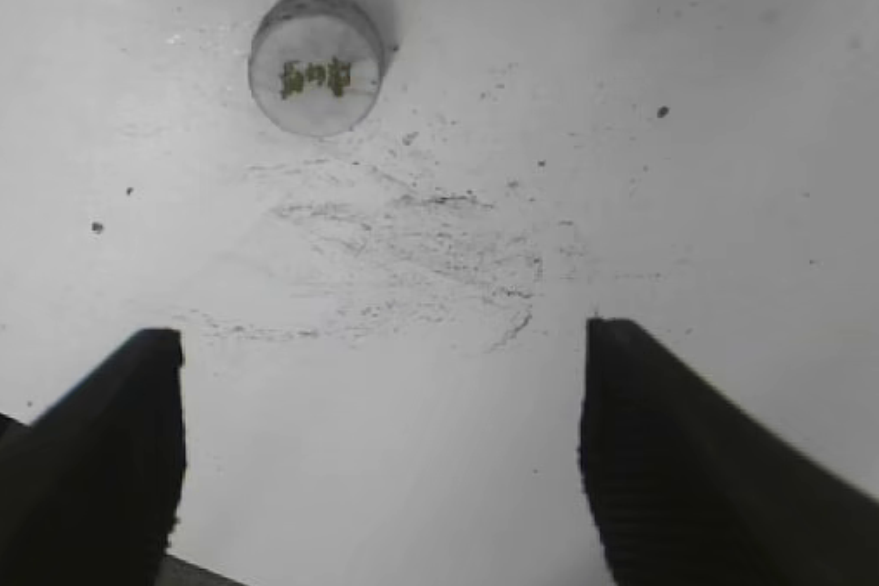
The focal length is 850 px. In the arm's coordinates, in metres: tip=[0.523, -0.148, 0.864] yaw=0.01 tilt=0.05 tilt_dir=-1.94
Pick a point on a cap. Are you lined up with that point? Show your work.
Cap: at (316, 68)
Spot straight below the gripper: (389, 141)
Gap right in the picture ~ -0.016 m
Gap up in the picture ~ 0.022 m
Picture right, in the arm's axes = (cos(yaw), sin(yaw)) = (cos(0.01), sin(0.01)) = (1.000, 0.010)
Picture up, in the arm's axes = (-sin(yaw), cos(yaw)) = (-0.010, 1.000)
Move = gap right * picture right + gap up * picture up = -0.016 * (1.000, 0.010) + 0.022 * (-0.010, 1.000) = (-0.016, 0.022) m
New position = tip + move = (0.523, -0.148) + (-0.016, 0.022) = (0.507, -0.126) m
Length of the move = sqrt((-0.016)**2 + 0.022**2) = 0.027 m
Lined up (within 0.02 m)? 0.027 >= 0.02, so no
